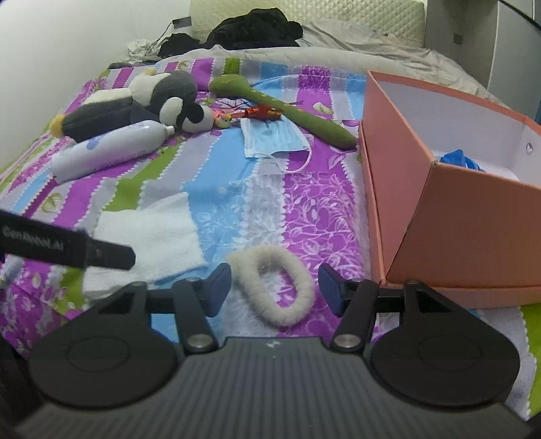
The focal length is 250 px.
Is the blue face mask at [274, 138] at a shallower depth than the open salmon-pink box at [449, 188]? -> no
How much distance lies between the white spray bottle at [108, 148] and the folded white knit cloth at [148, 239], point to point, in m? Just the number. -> 0.223
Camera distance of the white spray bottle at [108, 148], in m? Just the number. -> 0.337
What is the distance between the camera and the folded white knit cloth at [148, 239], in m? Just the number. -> 0.229
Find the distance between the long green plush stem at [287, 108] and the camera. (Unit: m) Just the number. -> 0.431
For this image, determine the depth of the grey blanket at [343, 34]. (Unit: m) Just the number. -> 0.859
